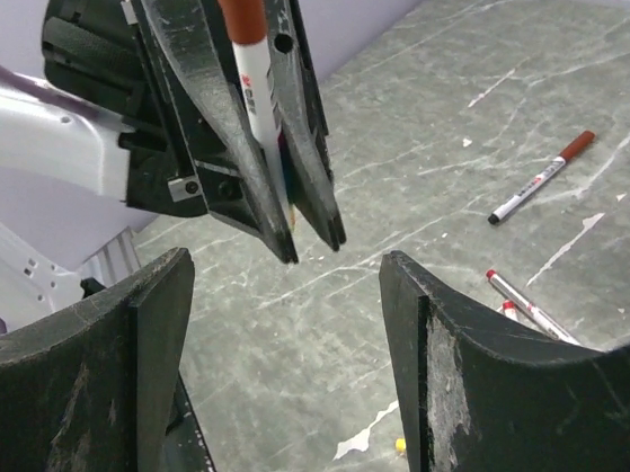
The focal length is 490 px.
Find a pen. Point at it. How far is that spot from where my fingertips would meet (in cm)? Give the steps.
Where the fingertips would meet: at (287, 261), depth ≈ 14.9 cm
Pen: at (584, 139), depth ≈ 49.9 cm
Ahead = object depth − fingertip depth = 49.9 − 14.9 = 35.0 cm
Right of the fingertips ≈ 29.1 cm
Down from the fingertips ≈ -8.1 cm
Distance = √(ahead² + right² + down²) = √(35.0² + 29.1² + (-8.1)²) = 46.2 cm
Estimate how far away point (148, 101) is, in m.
0.287
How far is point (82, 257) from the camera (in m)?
0.805
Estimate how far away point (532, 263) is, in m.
0.449
